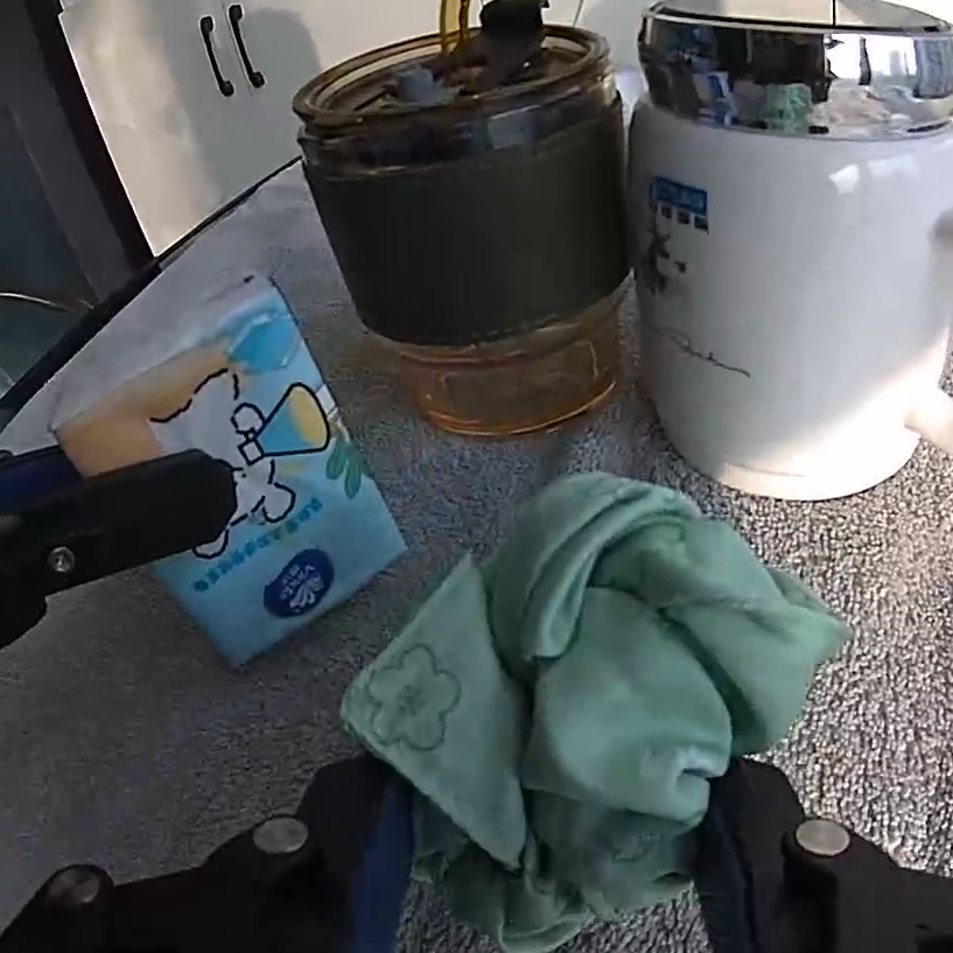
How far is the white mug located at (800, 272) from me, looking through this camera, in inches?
Looks like 5.3 inches.

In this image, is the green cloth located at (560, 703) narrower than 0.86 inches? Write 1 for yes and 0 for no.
0

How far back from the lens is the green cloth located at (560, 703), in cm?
Estimated at 8.7 centimetres.

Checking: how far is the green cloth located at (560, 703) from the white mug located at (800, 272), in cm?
Straight line: 10.2 centimetres.

